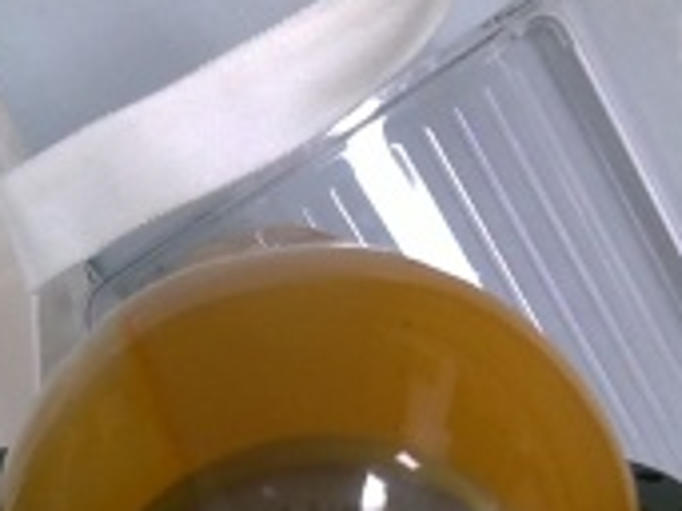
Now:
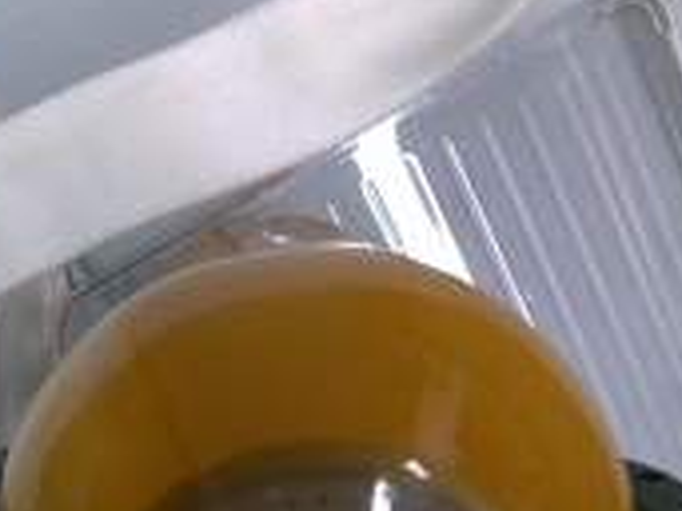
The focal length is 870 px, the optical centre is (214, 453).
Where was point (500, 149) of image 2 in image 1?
[443, 153]
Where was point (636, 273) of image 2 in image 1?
[569, 248]
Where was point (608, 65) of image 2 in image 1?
[527, 77]
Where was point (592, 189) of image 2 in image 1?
[524, 180]
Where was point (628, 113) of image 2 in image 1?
[548, 115]
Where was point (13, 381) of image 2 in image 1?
[54, 356]
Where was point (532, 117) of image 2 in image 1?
[467, 125]
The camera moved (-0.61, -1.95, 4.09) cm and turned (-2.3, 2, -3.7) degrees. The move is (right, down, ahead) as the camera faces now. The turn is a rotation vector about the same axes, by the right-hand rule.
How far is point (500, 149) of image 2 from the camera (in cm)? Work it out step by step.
In image 1: (443, 153)
Lens distortion: small
With the camera's turn undone = (443, 153) rotated by (2.3, -2, 3.7) degrees = (434, 131)
Disparity in x = 434 - 500 = -66 px
Pixels from centre = 434 - 214 = 220 px
Depth = (focal length * move right - pixels from centre * move ahead) / disparity = (870 * (-0.61) - 220 * 4.09) / (-66) = (-530.7 - 899.8) / (-66) = -1430.5 / (-66) = 21.7 cm
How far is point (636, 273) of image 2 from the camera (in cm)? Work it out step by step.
In image 1: (569, 248)
Lens distortion: small
With the camera's turn undone = (569, 248) rotated by (2.3, -2, 3.7) degrees = (551, 236)
Disparity in x = 551 - 636 = -85 px
Pixels from centre = 551 - 214 = 337 px
Depth = (focal length * move right - pixels from centre * move ahead) / disparity = (870 * (-0.61) - 337 * 4.09) / (-85) = (-530.7 - 1378.33) / (-85) = -1909.03 / (-85) = 22.5 cm
